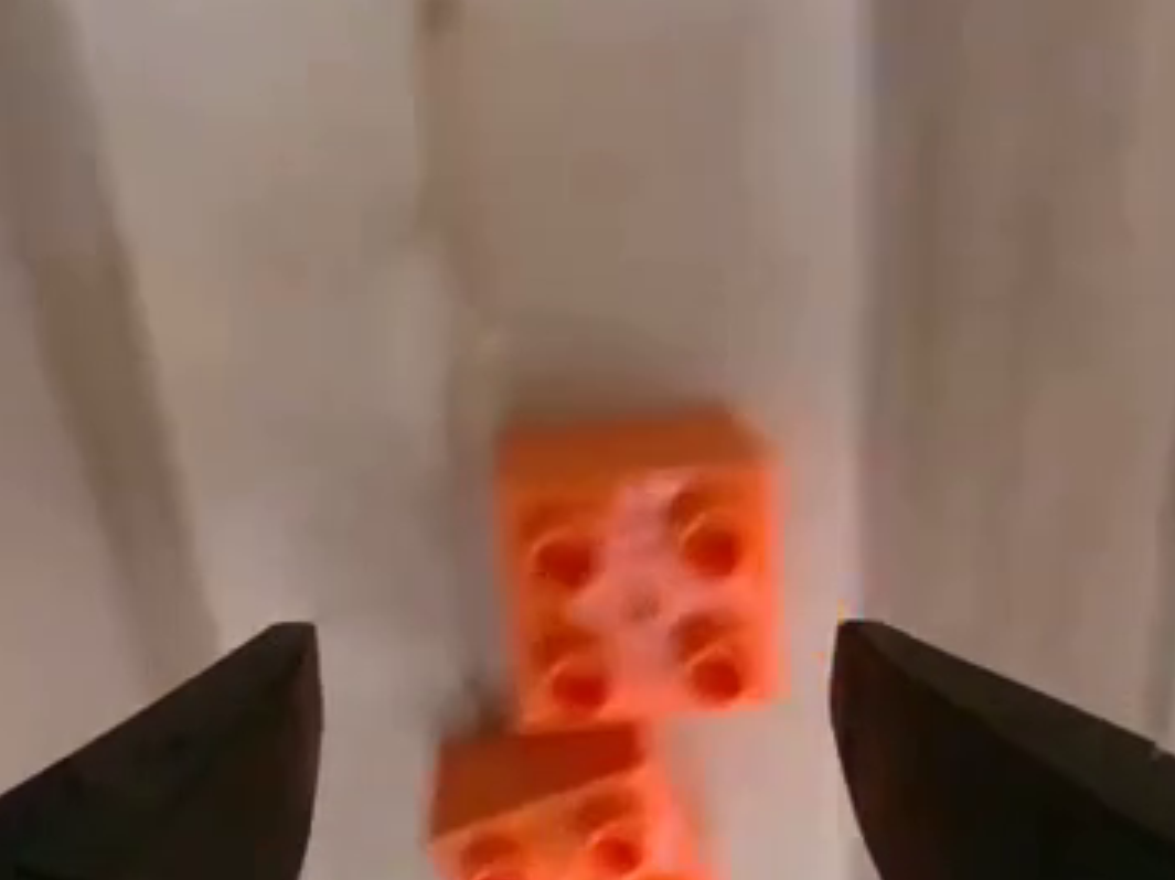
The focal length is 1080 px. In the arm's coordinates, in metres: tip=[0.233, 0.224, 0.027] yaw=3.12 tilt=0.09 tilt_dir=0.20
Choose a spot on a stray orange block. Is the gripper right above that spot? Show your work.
Stray orange block: at (633, 497)
Where the gripper would land: (591, 591)
Gap right in the picture ≈ 0.005 m
Gap up in the picture ≈ 0.011 m
Picture right, in the arm's axes = (cos(yaw), sin(yaw)) = (cos(3.12), sin(3.12)) = (-1.000, 0.022)
Picture up, in the arm's axes = (-sin(yaw), cos(yaw)) = (-0.022, -1.000)
Move = gap right × picture right + gap up × picture up = 0.005 × (-1.000, 0.022) + 0.011 × (-0.022, -1.000) = (-0.005, -0.011) m
Target = tip + move = (0.233, 0.224) + (-0.005, -0.011) = (0.228, 0.213) m
Length of the move = √((-0.005)² + (-0.011)²) = 0.012 m
Lined up (within 0.02 m)? 0.012 < 0.02, so yes
